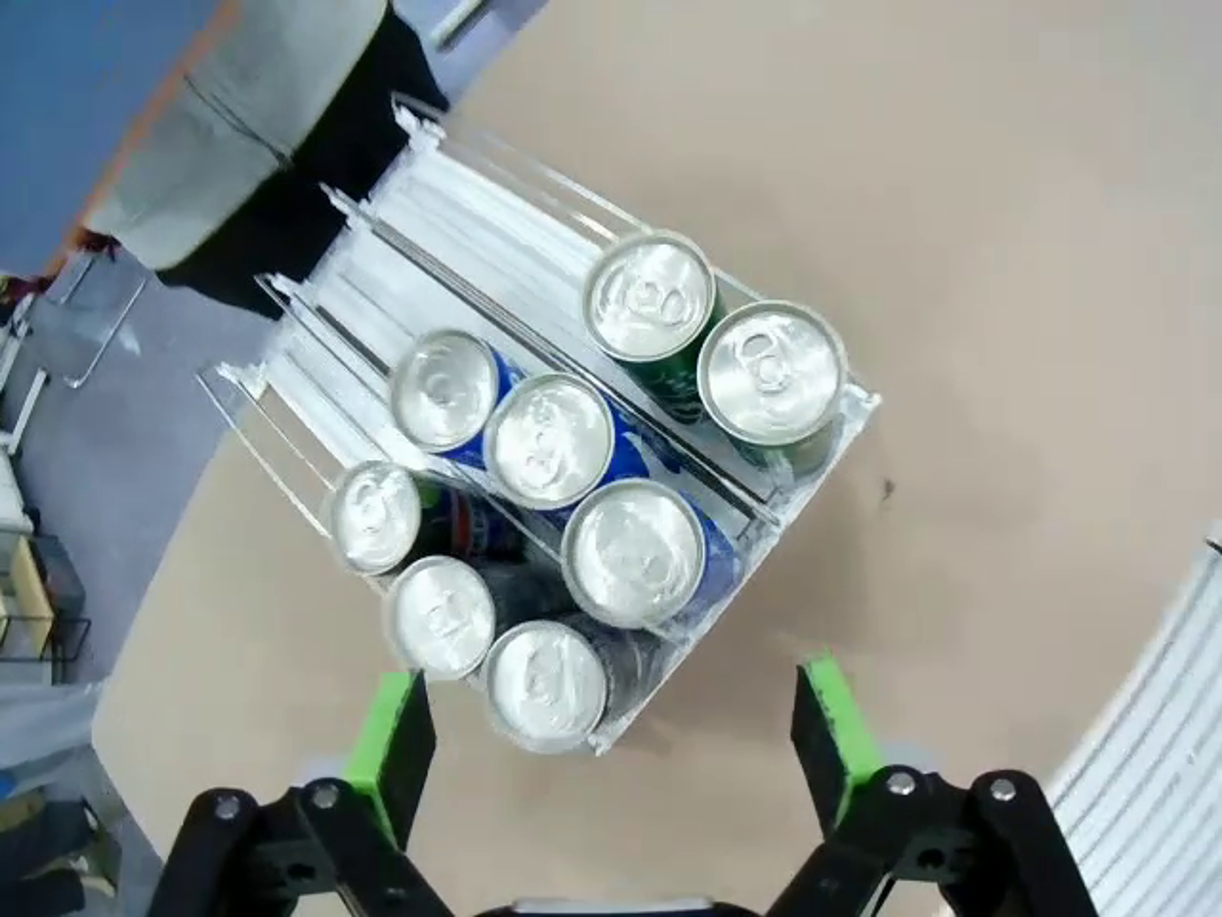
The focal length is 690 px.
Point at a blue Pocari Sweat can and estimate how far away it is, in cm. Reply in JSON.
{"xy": [646, 562], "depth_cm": 23.8}
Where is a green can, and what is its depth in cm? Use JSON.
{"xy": [652, 287], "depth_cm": 25.0}
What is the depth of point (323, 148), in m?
0.523
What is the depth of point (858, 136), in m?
0.375
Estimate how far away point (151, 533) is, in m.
1.673
